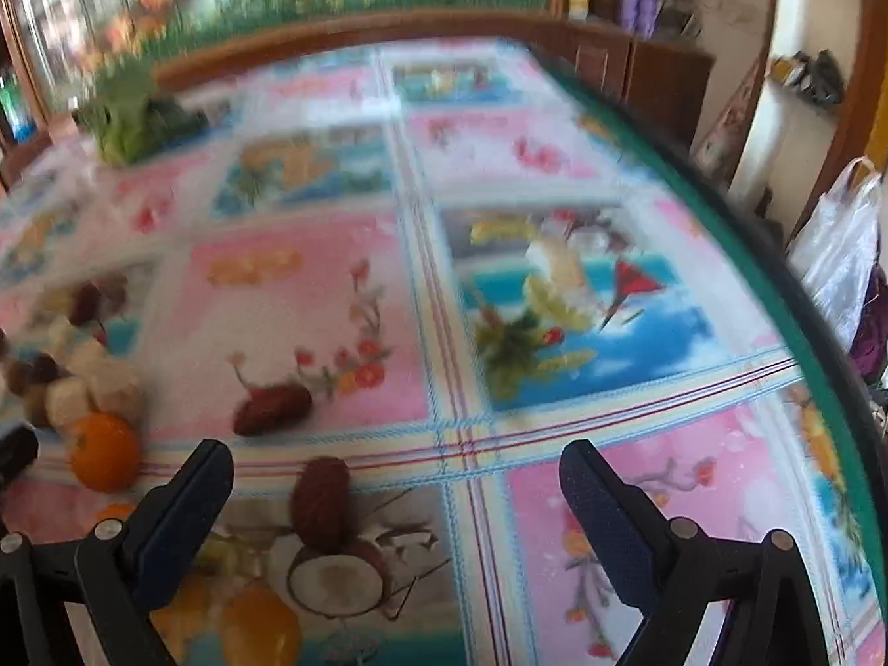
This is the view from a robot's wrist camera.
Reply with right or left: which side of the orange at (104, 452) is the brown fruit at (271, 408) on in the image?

right

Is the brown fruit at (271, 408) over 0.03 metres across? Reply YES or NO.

NO

